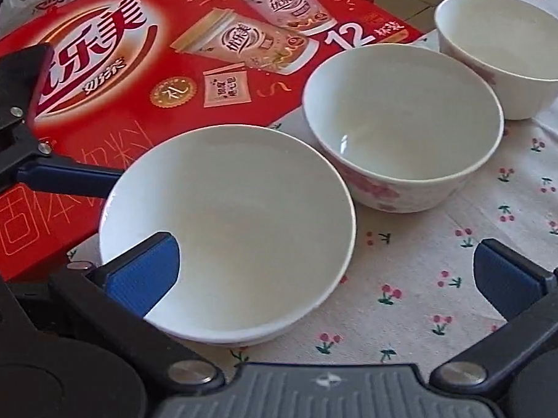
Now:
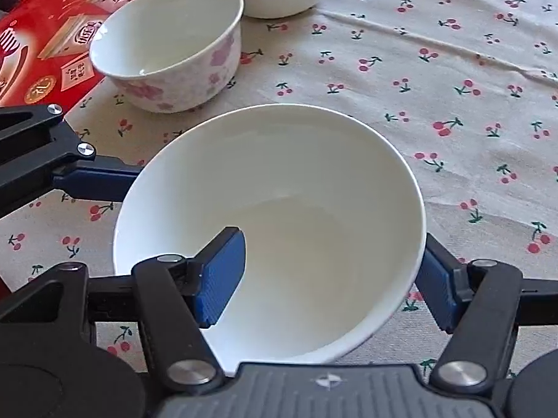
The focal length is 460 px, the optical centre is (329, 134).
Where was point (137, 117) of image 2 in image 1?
hidden
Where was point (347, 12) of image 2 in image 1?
out of view
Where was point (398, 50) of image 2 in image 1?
out of view
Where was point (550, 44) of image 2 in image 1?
out of view
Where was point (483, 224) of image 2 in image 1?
out of view
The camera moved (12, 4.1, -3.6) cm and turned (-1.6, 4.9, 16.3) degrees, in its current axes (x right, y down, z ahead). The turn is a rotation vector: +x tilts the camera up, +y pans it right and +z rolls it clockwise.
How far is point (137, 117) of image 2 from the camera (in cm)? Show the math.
Match in image 1: hidden, so can't triangulate
Depth by eye: about 29.9 cm
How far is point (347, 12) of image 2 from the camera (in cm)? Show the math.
Match in image 1: out of view, so can't triangulate
Depth by eye: about 35.2 cm
